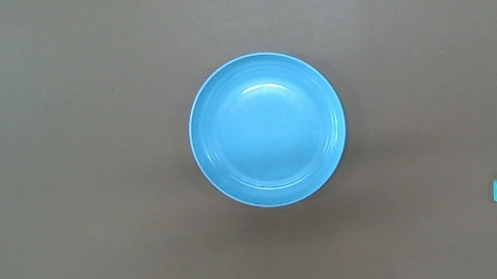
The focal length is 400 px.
Edge to edge, how wide is the blue plate (cm)? 19.6
